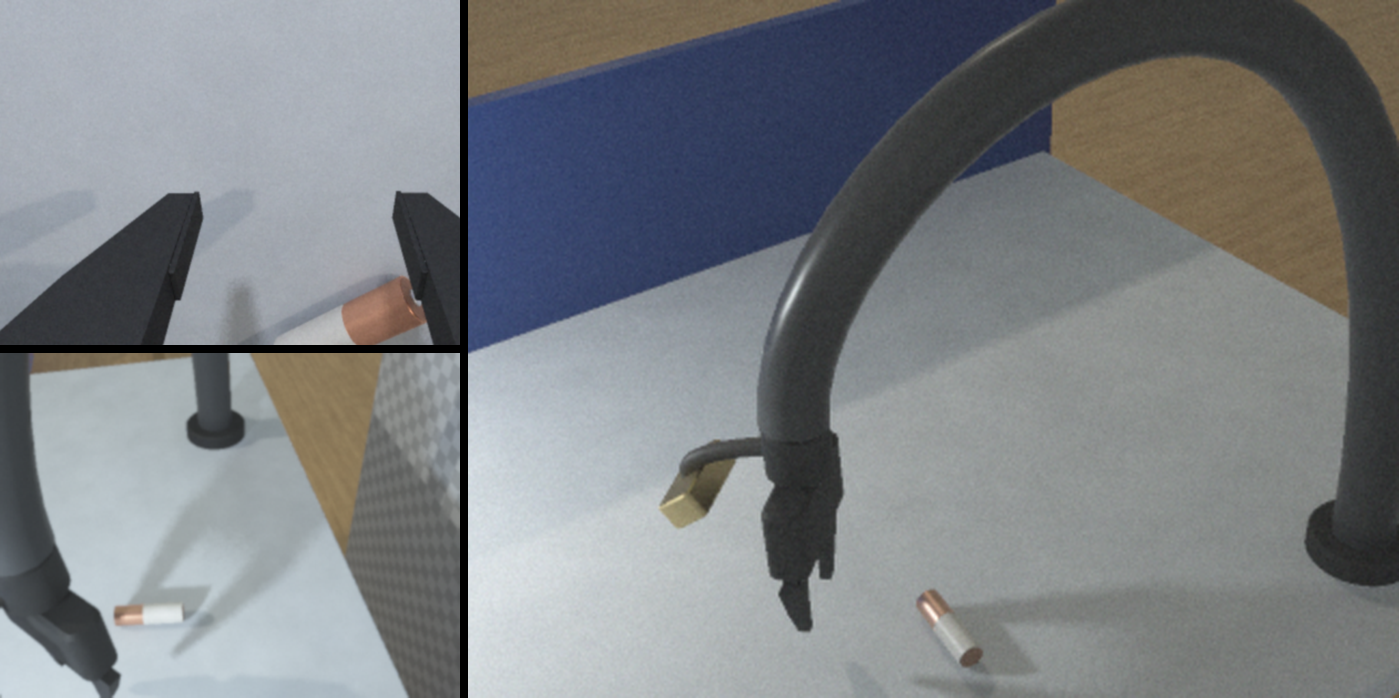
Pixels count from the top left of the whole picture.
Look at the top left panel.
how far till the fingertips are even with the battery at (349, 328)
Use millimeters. Looks like 25mm.
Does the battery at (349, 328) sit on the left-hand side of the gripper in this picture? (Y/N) N
